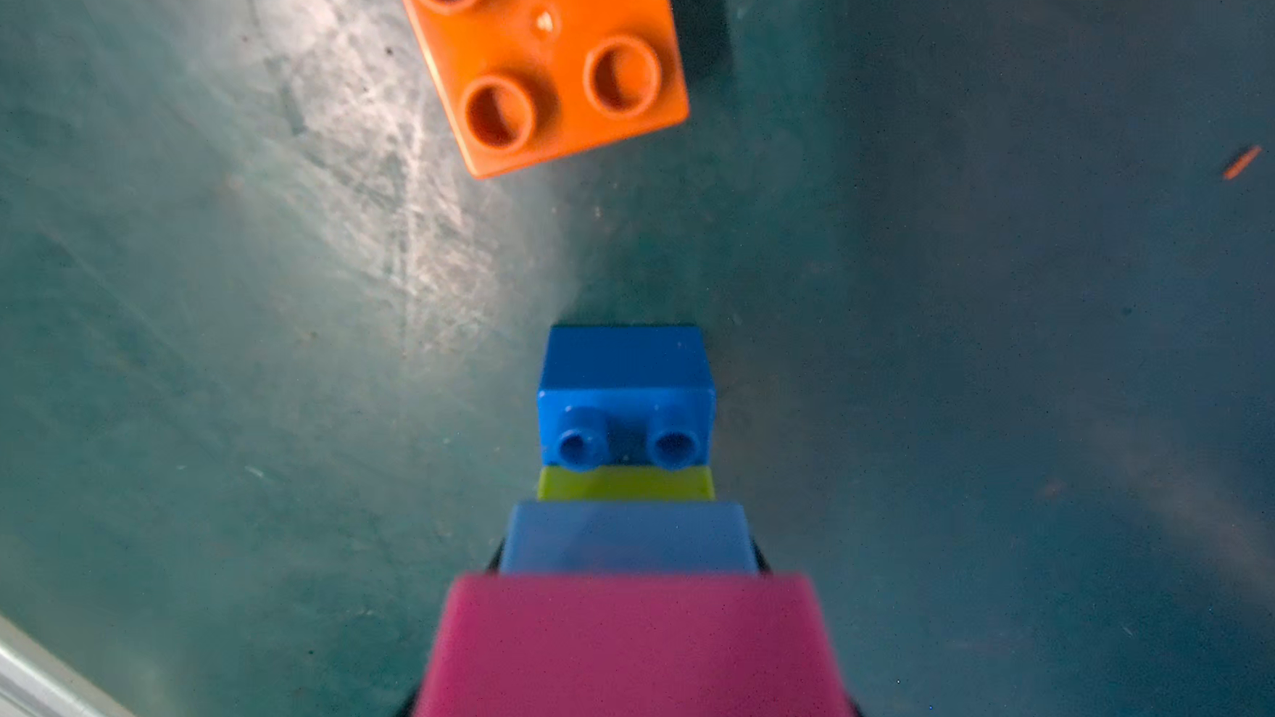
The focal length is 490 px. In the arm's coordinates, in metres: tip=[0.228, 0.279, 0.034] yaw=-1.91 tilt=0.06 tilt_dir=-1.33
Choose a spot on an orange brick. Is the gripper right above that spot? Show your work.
Orange brick: pixel (533, 13)
Spot straight below the gripper: (627, 460)
Error right in the image ≈ -0.015 m
Error up in the image ≈ 0.089 m
Image right, in the arm's axes = (cos(yaw), sin(yaw)) = (cos(-1.91), sin(-1.91)) = (-0.333, -0.943)
Image up, in the arm's axes = (-sin(yaw), cos(yaw)) = (0.943, -0.333)
Move = error right × image right + error up × image up = -0.015 × (-0.333, -0.943) + 0.089 × (0.943, -0.333) = (0.089, -0.015) m
Target = tip + move = (0.228, 0.279) + (0.089, -0.015) = (0.317, 0.264) m
Length of the move = √(0.089² + (-0.015)²) = 0.090 m
Lined up (within 0.02 m)? 0.090 ≥ 0.02, so no
